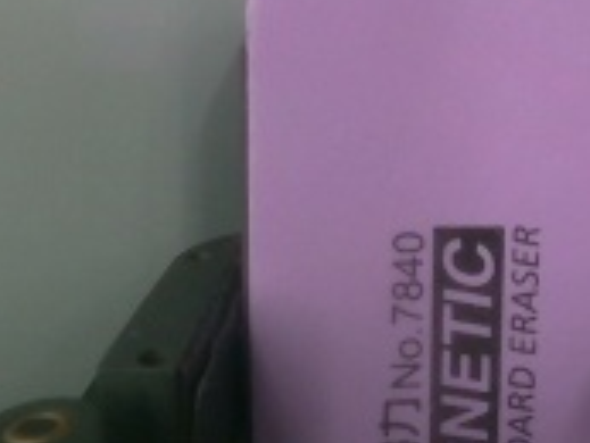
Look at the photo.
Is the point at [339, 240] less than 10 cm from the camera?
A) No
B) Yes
B
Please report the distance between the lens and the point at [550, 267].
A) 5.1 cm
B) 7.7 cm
B
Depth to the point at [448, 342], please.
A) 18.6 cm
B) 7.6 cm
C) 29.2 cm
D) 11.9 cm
B
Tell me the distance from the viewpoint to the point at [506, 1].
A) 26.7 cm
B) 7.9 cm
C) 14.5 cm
B
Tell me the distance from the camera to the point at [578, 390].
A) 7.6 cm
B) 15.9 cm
A
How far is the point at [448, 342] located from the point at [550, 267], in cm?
1.4 cm.
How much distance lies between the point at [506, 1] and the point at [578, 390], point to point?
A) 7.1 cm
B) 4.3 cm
B
